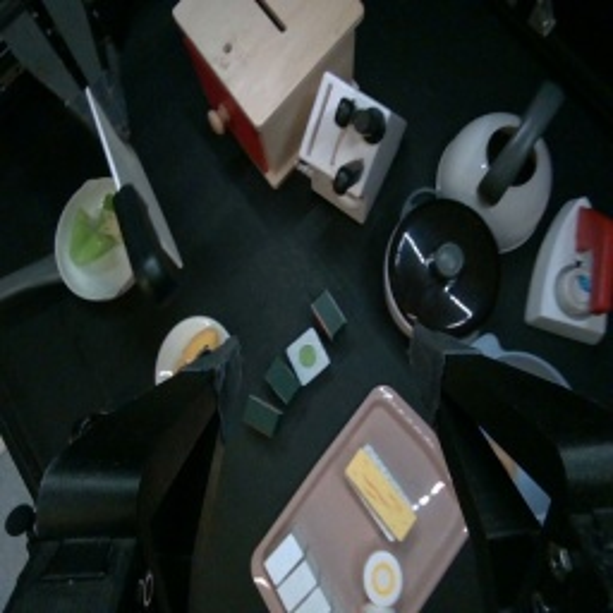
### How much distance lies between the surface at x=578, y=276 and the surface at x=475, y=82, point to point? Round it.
0.24m.

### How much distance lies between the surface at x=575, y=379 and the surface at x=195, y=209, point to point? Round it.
0.49m.

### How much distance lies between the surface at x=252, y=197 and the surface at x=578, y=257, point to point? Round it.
0.39m.

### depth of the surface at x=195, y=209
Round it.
0.50m.

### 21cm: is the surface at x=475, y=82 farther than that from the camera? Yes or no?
Yes.

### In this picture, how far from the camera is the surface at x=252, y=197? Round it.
0.50m.

